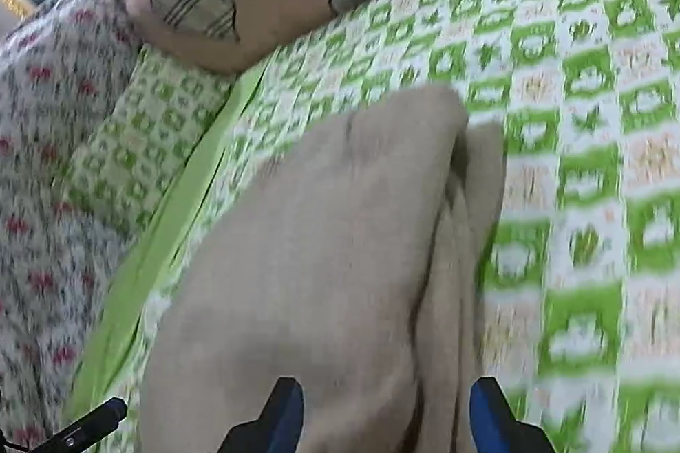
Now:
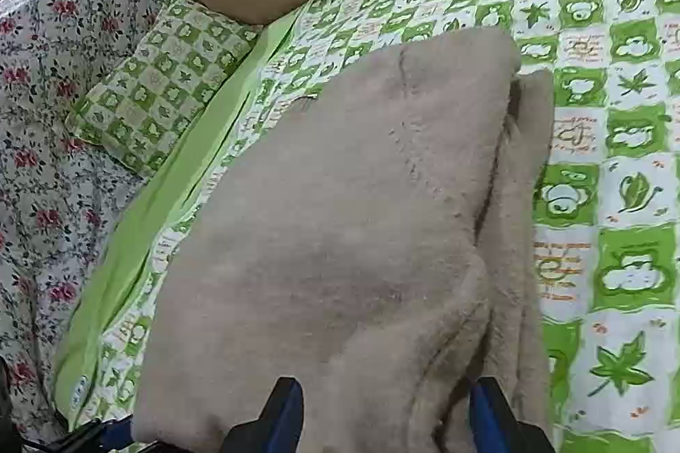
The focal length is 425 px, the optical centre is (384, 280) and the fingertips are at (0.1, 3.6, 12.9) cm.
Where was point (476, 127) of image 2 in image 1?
[414, 203]
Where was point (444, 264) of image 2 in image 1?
[381, 353]
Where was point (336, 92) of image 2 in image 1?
[297, 157]
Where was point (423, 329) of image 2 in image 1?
[361, 424]
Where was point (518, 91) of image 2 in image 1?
[465, 150]
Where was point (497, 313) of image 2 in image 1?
[430, 404]
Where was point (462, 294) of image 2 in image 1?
[395, 390]
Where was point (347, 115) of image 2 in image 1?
[306, 183]
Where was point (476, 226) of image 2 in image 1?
[413, 311]
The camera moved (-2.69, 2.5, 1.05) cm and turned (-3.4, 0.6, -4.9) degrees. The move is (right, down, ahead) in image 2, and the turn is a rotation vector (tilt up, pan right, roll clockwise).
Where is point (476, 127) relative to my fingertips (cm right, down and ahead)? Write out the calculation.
In image 1: (414, 203)
Lens distortion: too large to triangulate
Depth ≈ 18.3 cm
Right of the camera ≈ 4.2 cm
Down from the camera ≈ -7.0 cm
Offset = (right, down, depth) − fingertips = (4.2, -7.0, 18.3) − (0.1, 3.6, 12.9) = (4.1, -10.6, 5.4) cm
Between the fingers? no
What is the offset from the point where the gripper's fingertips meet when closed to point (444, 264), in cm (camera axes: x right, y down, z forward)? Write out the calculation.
In image 1: (381, 353)
Lens distortion: small
Corrected for the turn = (381, 353) rotated by (3.4, -0.6, 4.9) degrees = (371, 327)
Disparity in x = 371 − 444 = -73 px
Pixels from centre = 371 − 384 = -13 px
Depth = (focal length × move right − pixels from centre × move ahead) / disparity = (425 × (-2.69) − (-13) × 1.05) / (-73) = (-1143.25 − (-13.65)) / (-73) = -1129.6 / (-73) = 15.5 cm
Right of the camera = (x − centre x) × depth / focal length = (444 − 384) × 15.5 / 425 = 2.2 cm
Down from the camera = (y − centre y) × depth / focal length = (264 − 280) × 15.5 / 425 = -0.6 cm
Offset = (right, down, depth) − fingertips = (2.2, -0.6, 15.5) − (0.1, 3.6, 12.9) = (2.1, -4.2, 2.6) cm
Between the fingers? no
